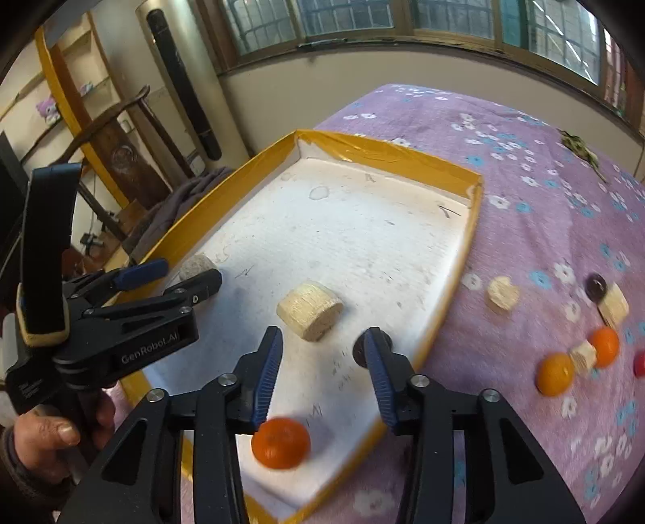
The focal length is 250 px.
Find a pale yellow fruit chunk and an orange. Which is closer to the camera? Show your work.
Pale yellow fruit chunk: pixel (310, 310), depth: about 14.8 cm
Orange: pixel (281, 443), depth: about 10.8 cm
Comparison: 10.8 < 14.8
Closer to the camera: orange
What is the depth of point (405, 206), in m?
0.23
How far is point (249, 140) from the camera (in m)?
1.82
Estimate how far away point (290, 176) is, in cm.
28.3
